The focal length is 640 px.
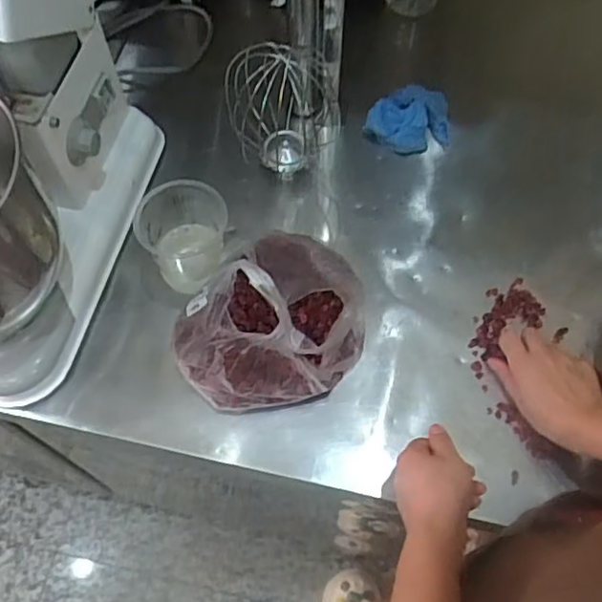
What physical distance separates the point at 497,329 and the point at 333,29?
0.46 meters

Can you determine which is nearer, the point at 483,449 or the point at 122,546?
the point at 483,449

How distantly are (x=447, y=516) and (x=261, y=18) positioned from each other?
76.3cm

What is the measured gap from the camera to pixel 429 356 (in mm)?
693

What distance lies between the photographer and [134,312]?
2.381ft

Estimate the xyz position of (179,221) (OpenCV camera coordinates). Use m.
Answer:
(-0.133, -0.087, 0.700)

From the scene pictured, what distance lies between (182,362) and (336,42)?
515 mm

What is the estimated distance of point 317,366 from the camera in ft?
2.07

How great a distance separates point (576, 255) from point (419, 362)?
228 mm

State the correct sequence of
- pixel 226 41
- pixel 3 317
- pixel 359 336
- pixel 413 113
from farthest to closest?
pixel 226 41 → pixel 413 113 → pixel 359 336 → pixel 3 317

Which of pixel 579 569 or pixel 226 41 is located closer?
pixel 579 569

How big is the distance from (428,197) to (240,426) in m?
0.36

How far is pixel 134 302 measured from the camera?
731 mm

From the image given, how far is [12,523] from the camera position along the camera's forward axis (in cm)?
135.1

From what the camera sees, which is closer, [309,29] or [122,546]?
[309,29]

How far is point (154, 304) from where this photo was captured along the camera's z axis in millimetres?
737

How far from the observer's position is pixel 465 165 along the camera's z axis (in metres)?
0.81

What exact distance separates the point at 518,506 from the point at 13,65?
0.62 m

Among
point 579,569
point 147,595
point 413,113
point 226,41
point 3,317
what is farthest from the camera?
point 147,595

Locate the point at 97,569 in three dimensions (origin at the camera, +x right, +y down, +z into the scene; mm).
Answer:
(-416, 549, 1311)

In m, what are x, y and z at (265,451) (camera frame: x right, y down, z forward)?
(-0.036, 0.152, 0.645)

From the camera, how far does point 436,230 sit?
77.0 cm

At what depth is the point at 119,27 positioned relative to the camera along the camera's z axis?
2.999 feet
